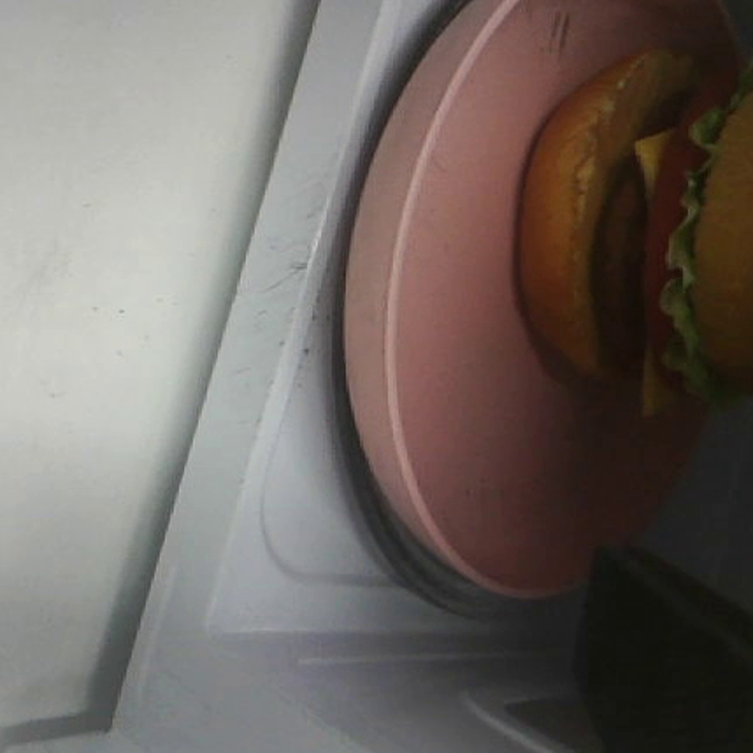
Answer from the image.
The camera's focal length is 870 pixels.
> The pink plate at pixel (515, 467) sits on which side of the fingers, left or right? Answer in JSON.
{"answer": "right"}
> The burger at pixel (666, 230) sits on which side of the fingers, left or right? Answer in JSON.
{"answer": "right"}
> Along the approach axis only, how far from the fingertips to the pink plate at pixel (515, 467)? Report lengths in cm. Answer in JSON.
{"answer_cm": 17.2}
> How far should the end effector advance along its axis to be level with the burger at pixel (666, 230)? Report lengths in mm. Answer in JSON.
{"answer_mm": 140}
